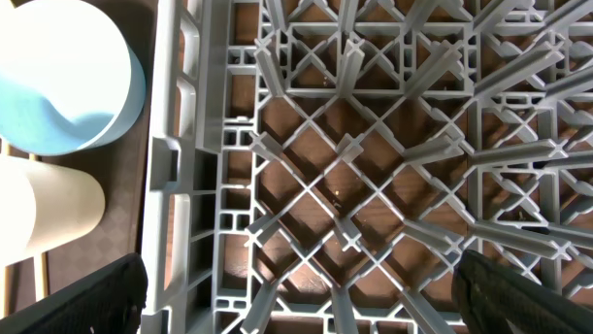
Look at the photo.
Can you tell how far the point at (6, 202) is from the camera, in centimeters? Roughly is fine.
18 centimeters or so.

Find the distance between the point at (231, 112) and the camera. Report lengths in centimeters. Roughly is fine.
Roughly 27 centimeters from the viewpoint.

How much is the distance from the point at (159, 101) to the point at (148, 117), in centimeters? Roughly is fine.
Roughly 12 centimeters.

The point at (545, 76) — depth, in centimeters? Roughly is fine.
I'd say 25 centimeters.

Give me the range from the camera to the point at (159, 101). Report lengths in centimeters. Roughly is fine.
About 17 centimeters.

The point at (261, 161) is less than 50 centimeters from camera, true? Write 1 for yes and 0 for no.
1

